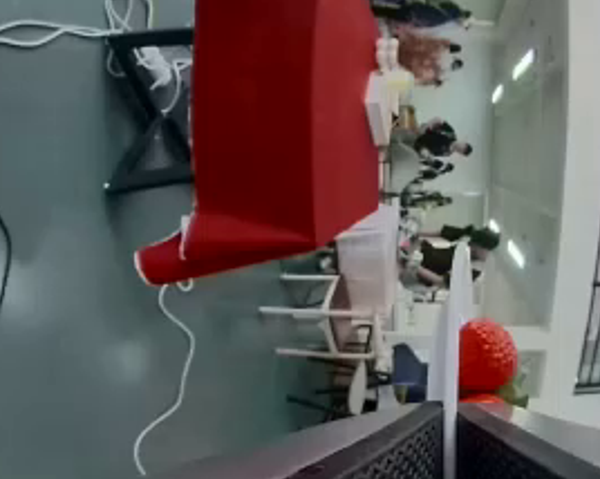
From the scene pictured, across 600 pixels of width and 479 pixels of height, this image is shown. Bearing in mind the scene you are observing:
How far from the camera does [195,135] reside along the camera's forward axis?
71.5 cm

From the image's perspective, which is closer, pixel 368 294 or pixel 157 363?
pixel 157 363

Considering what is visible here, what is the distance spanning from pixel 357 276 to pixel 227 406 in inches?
38.40

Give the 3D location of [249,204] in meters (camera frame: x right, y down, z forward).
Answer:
(-0.099, -0.067, 0.700)

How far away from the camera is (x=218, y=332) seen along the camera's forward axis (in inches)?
60.13

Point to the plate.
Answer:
(448, 406)

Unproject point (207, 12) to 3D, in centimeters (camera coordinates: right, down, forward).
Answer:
(-21.7, -44.8, 65.3)

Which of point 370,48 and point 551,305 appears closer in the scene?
point 370,48

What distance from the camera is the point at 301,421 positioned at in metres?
2.209

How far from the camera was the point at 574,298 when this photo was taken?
2713mm

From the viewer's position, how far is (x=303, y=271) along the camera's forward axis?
7.678 feet

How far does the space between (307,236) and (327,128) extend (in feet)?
0.754

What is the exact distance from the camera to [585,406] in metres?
2.740

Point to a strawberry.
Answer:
[486, 359]

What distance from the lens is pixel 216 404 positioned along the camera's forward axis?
1.464 meters

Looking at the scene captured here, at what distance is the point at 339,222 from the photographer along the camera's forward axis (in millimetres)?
803

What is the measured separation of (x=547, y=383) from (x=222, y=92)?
4255mm

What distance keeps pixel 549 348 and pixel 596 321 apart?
0.694 metres

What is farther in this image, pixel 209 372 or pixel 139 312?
pixel 209 372
